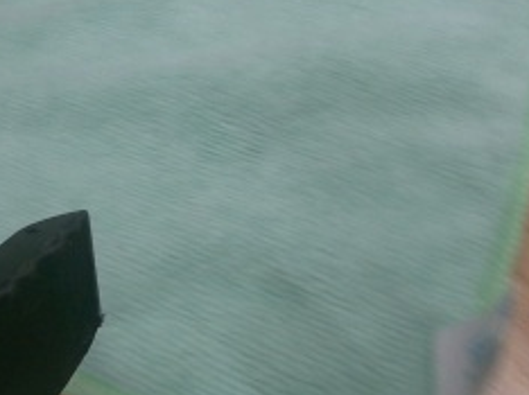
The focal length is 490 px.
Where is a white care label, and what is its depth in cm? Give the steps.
Pixel: (469, 339)
Opposite edges: (434, 345), (492, 363)
Size in the image = sqrt((492 - 434)^2 + (363 - 345)^2) = 61 px
Physical size: about 1.5 cm
Distance = focal length * physical size / size in the image = 490 * 1.5 / 61 = 12.0 cm
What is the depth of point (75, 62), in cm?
19.6
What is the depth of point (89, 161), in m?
0.17
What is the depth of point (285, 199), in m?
0.16
